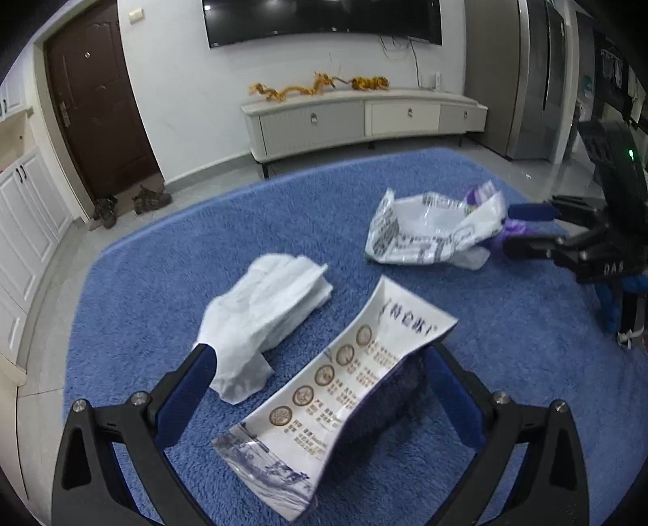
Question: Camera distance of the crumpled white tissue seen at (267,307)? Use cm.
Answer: 15.4 cm

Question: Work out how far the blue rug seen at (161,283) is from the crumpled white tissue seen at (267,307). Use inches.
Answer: 4.9 in

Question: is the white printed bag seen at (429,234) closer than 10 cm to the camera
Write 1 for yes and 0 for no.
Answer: 0

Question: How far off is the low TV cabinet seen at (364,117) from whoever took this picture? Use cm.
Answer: 120.5 cm

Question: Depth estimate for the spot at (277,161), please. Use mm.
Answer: 1427 mm

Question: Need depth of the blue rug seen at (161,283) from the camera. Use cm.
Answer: 19.9 cm

